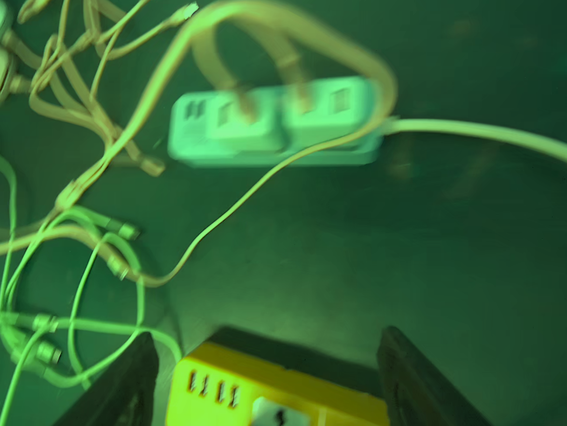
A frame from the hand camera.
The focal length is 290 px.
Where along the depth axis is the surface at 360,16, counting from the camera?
The distance between the lens and the surface at 360,16 is 23.6 cm.
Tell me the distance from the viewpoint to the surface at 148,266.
The picture puts the surface at 148,266 at a depth of 25.6 cm.
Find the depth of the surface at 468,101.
The surface at 468,101 lies at roughly 21.4 cm from the camera.
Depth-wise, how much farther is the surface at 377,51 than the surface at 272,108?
The front-to-back separation from the surface at 272,108 back to the surface at 377,51 is 6.6 cm.
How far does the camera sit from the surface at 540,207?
The depth of the surface at 540,207 is 20.0 cm.
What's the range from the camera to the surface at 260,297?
Measured from the camera, the surface at 260,297 is 23.1 cm away.
